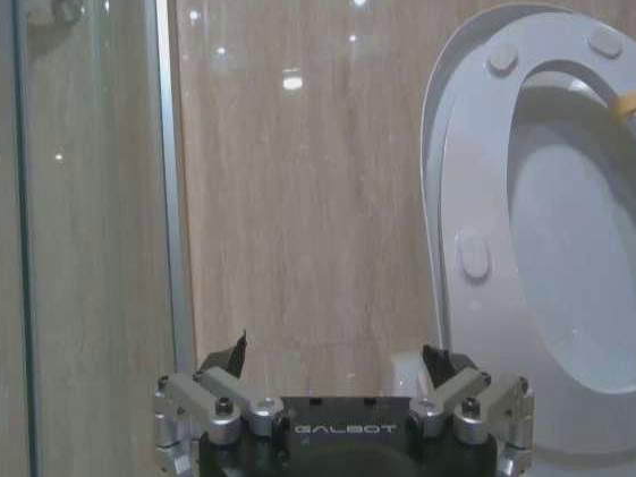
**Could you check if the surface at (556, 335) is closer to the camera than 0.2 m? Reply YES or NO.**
NO.

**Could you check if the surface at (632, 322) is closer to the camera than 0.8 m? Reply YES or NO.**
YES.

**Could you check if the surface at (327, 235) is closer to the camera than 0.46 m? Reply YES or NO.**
NO.

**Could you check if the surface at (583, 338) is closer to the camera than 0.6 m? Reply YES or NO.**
YES.

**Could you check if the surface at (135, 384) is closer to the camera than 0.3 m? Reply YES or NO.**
NO.

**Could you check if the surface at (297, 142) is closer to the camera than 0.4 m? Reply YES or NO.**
NO.

